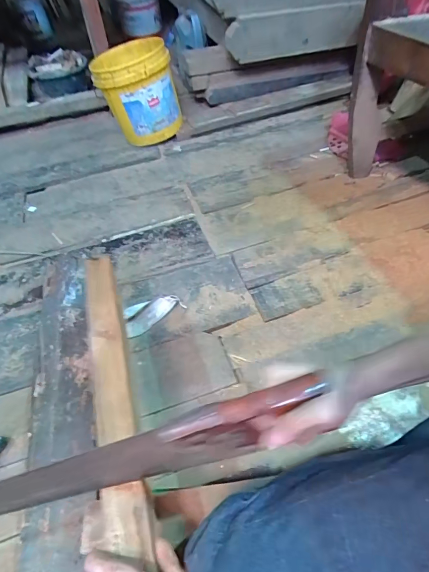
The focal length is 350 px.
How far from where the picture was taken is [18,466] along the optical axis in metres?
0.58

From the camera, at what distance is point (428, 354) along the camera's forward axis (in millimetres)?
328

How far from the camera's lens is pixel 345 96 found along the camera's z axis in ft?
4.45

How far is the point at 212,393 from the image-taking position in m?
0.66

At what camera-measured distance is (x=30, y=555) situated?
47.5 cm

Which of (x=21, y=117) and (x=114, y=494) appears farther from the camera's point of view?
(x=21, y=117)

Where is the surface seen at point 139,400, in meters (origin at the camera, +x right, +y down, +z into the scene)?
(-0.138, 0.209, 0.639)

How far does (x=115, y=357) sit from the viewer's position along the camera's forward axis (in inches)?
19.07

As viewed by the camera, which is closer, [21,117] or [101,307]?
[101,307]

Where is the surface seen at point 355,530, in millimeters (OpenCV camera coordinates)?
(112, 194, 278)

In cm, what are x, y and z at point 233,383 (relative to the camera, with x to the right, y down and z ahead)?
(3.6, 18.6, 66.5)

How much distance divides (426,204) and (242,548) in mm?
951

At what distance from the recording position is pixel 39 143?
1339mm

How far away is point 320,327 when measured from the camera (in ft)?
2.39

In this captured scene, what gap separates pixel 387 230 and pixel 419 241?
0.255ft

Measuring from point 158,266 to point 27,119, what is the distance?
1049mm

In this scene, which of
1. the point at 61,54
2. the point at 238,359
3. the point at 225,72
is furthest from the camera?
the point at 61,54

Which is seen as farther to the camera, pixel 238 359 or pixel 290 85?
pixel 290 85

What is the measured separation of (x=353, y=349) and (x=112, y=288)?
469 millimetres

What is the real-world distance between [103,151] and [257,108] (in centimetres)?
59.7

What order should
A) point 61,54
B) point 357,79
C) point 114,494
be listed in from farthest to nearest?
point 61,54 → point 357,79 → point 114,494

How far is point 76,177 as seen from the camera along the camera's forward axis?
1.19 m

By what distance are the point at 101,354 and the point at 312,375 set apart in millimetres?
299
